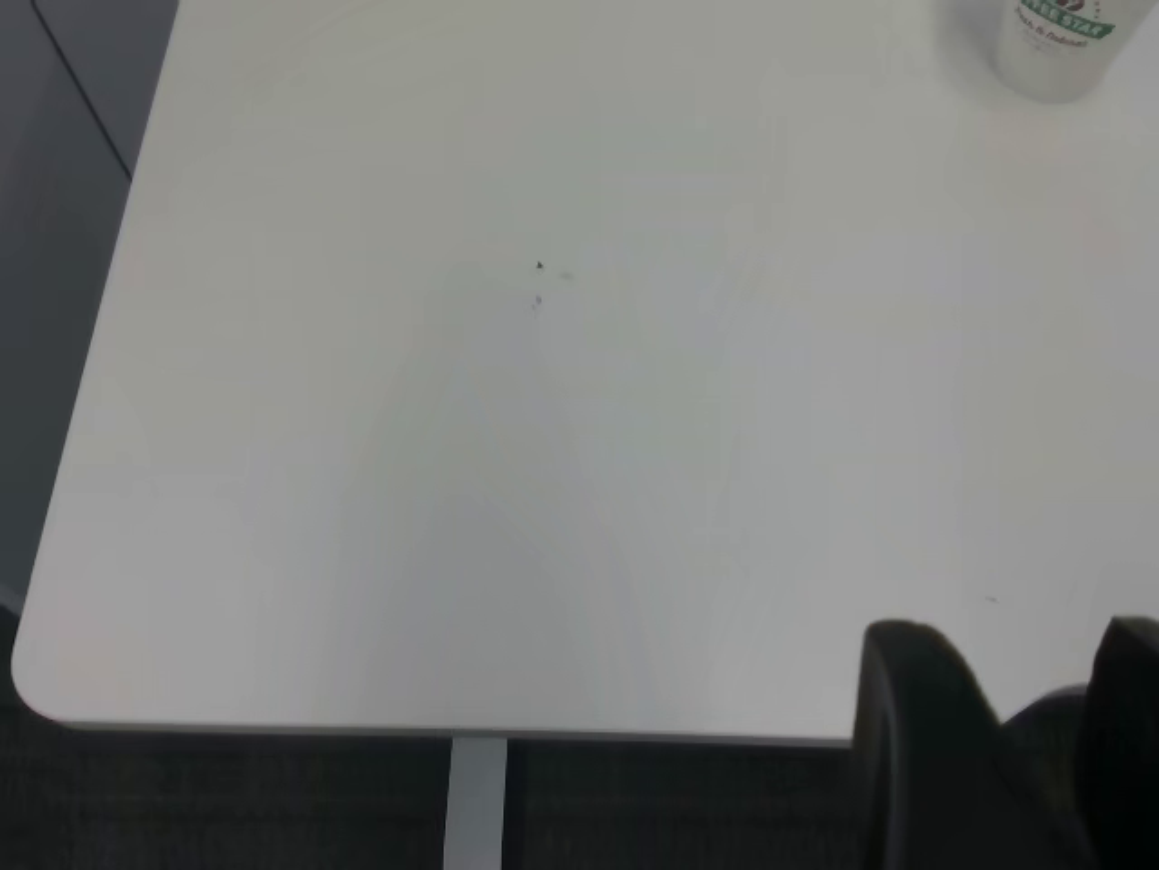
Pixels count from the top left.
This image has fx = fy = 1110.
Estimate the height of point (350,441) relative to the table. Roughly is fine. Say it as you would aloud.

zero centimetres

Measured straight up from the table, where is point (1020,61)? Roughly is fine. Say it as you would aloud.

two centimetres

